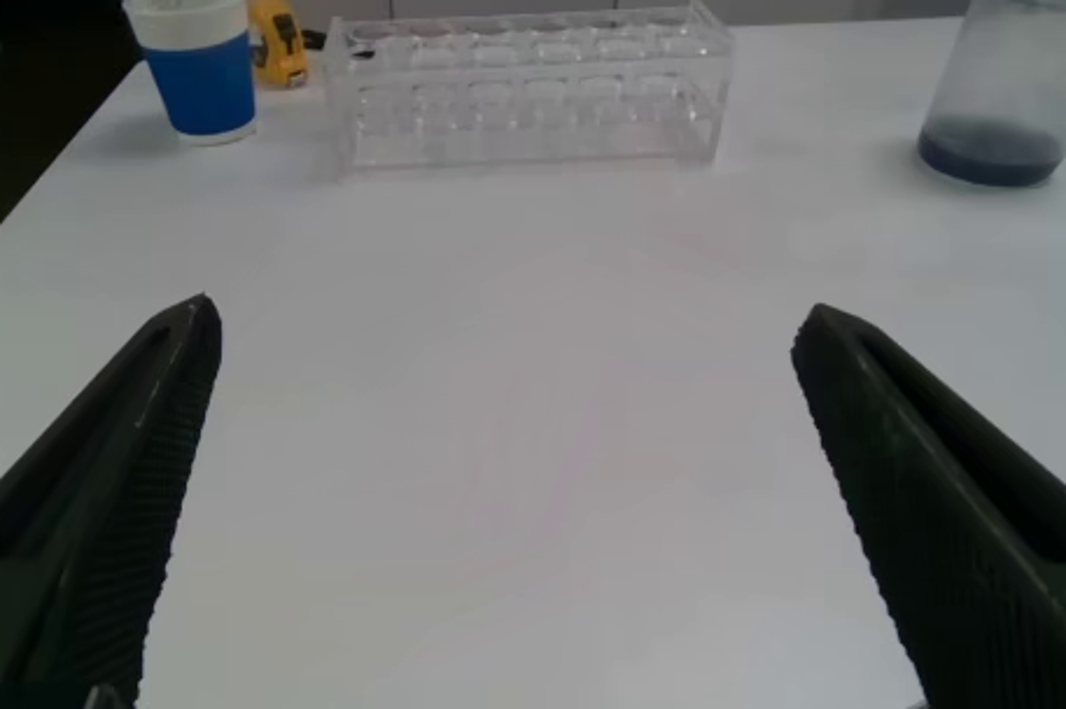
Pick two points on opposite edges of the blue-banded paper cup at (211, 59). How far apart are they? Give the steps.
Real span: about 6.3 cm
Edge pixels: (147, 64), (247, 57)
Span in pixels = sqrt((247 - 147)^2 + (64 - 57)^2) = 100 px
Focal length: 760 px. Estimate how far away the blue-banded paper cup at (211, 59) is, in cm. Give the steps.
Distance = focal length * real span / span in pixels = 760 * 6.3 / 100 = 47.9 cm
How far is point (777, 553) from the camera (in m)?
0.25
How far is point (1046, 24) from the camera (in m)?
0.37
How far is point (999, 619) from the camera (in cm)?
7.4
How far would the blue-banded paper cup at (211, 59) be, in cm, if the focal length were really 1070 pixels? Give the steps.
Distance = focal length * real span / span in pixels = 1070 * 6.3 / 100 = 67.4 cm
